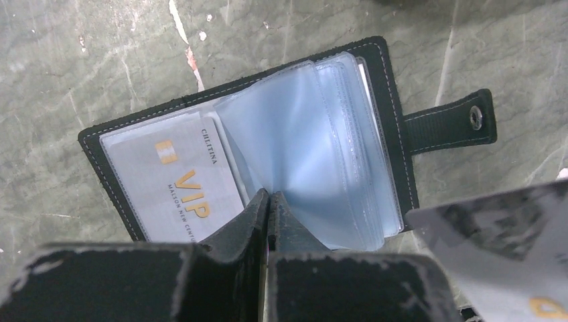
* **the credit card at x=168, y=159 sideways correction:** left by 5.3cm
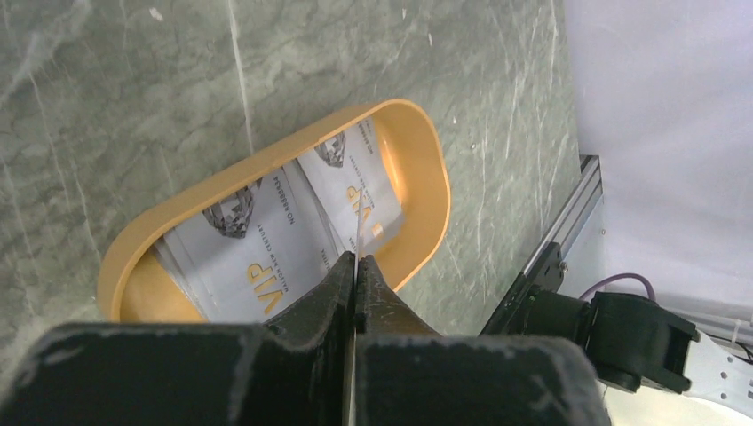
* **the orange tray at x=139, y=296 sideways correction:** left by 8.9cm
